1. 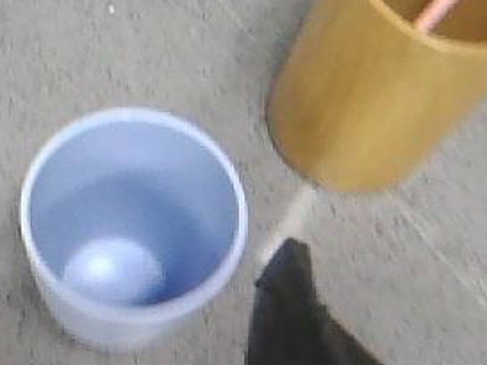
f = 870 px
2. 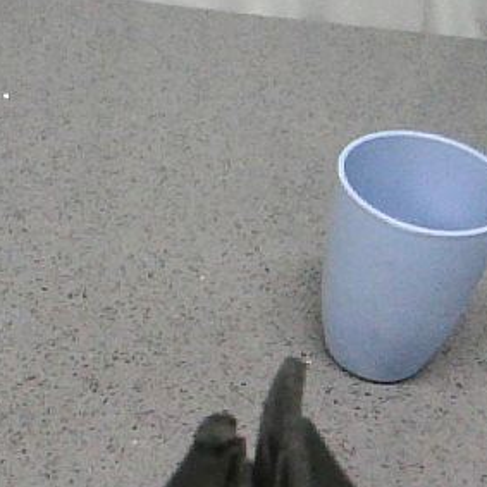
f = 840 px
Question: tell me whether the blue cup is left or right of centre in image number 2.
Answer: right

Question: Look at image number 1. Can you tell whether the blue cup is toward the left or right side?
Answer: left

